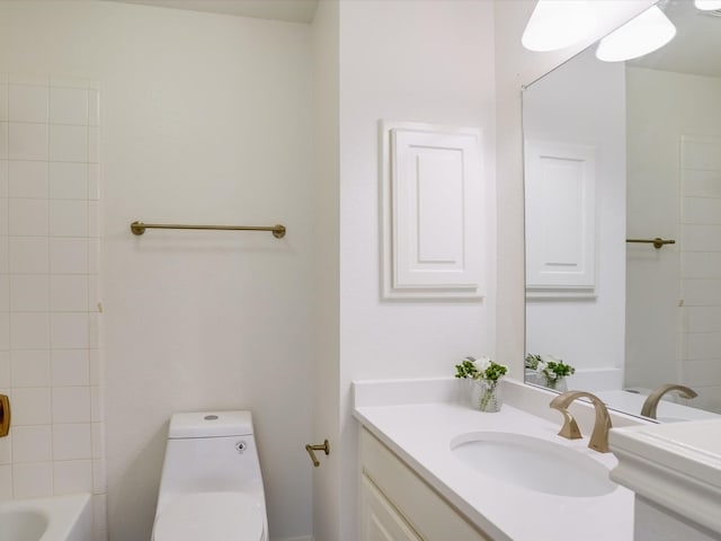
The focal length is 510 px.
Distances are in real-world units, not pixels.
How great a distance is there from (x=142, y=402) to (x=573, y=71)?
209cm

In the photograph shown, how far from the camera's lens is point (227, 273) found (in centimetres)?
230

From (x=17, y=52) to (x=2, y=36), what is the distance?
0.08m

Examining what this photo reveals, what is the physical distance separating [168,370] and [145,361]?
0.10 metres

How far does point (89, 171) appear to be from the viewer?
2129 mm

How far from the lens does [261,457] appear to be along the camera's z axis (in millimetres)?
2344

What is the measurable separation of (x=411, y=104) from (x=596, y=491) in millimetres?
1375

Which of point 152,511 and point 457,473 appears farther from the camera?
point 152,511

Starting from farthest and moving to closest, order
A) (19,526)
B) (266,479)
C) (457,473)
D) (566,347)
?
1. (266,479)
2. (19,526)
3. (566,347)
4. (457,473)

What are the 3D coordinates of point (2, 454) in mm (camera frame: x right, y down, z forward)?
(-1443, 743, 2043)

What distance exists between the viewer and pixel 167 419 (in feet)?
7.30

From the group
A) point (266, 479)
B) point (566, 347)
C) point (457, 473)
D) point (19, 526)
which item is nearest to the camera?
point (457, 473)

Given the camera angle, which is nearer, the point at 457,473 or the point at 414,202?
the point at 457,473

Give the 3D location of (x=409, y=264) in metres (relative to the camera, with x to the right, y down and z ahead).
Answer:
(0.18, -0.02, 1.84)

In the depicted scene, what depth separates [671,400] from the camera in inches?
47.6

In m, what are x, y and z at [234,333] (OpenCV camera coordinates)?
(-0.57, 0.29, 2.31)

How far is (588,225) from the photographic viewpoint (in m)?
1.52

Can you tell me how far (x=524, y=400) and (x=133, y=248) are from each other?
1.70 meters

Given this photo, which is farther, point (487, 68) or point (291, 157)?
point (291, 157)

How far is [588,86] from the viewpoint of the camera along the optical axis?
150 centimetres

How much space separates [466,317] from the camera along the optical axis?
1925 millimetres

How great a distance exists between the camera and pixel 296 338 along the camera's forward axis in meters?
2.38

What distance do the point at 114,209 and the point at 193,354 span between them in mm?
715
